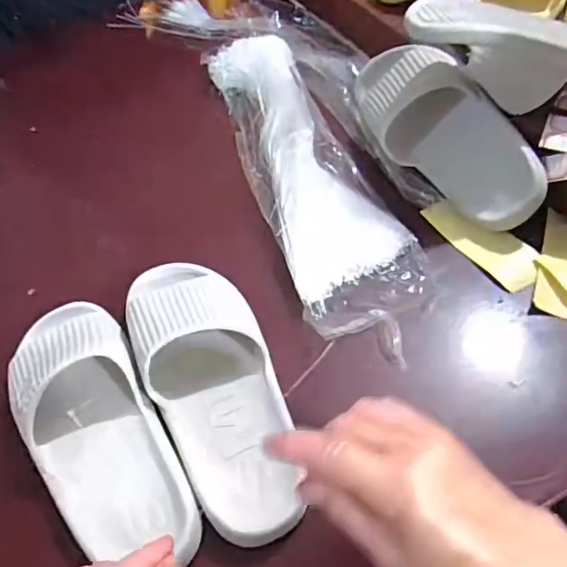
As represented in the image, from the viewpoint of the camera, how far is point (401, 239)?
53.5 centimetres

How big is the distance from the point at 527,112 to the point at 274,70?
0.330 metres

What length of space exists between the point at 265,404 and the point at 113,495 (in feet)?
0.437

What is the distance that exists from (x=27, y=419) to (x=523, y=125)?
1.755 ft

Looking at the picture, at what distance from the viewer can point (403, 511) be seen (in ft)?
0.793

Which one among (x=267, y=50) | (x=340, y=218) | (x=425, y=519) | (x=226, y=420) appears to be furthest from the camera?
(x=267, y=50)

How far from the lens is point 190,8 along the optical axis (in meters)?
0.898

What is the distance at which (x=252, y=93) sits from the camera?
2.298ft

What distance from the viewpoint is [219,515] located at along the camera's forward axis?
38.2cm

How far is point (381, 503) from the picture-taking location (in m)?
0.247

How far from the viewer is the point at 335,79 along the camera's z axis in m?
0.710

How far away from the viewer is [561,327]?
0.481m

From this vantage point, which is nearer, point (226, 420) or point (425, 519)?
point (425, 519)

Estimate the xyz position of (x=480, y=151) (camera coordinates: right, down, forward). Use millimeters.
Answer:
(203, -136, 543)

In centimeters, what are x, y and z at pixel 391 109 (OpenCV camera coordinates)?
(12.1, -19.4, 58.5)

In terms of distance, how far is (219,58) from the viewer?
737mm

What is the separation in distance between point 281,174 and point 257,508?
1.159 ft

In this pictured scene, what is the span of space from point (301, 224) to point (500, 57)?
0.789 feet

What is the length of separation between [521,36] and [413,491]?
1.410 ft

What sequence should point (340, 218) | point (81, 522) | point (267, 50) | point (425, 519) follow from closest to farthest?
point (425, 519)
point (81, 522)
point (340, 218)
point (267, 50)

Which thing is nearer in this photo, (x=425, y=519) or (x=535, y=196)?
(x=425, y=519)

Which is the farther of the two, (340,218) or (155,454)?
(340,218)

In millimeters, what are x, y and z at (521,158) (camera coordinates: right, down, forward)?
(231, -121, 512)
